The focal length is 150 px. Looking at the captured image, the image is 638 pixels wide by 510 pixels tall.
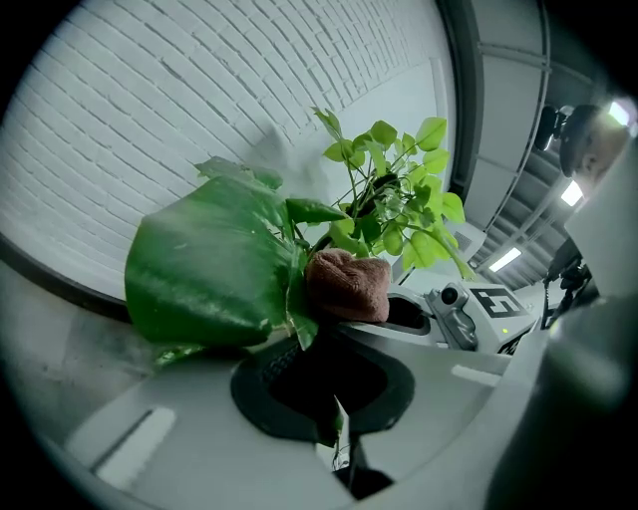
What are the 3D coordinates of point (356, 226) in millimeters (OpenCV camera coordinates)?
(93, -65, 371)

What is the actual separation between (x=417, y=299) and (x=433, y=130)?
56.1cm

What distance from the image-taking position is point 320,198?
76.8 cm

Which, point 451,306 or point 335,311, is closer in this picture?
point 335,311

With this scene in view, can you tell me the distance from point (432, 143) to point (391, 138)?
147mm

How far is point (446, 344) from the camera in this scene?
0.295 feet

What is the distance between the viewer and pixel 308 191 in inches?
27.78

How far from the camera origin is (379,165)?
1.196ft

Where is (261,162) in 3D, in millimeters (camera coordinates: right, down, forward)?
(-225, -350, 517)

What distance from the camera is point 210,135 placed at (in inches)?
14.22

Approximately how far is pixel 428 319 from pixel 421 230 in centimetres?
26.2

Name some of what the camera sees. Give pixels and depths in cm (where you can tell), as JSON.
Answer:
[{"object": "cloth", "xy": [350, 284], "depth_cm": 7.9}, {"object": "leaf", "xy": [204, 274]}]

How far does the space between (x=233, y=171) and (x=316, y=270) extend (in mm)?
298

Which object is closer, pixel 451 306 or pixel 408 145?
pixel 451 306

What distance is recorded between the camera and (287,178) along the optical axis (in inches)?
24.12

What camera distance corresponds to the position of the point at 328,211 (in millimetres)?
230

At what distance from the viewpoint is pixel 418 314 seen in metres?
0.13
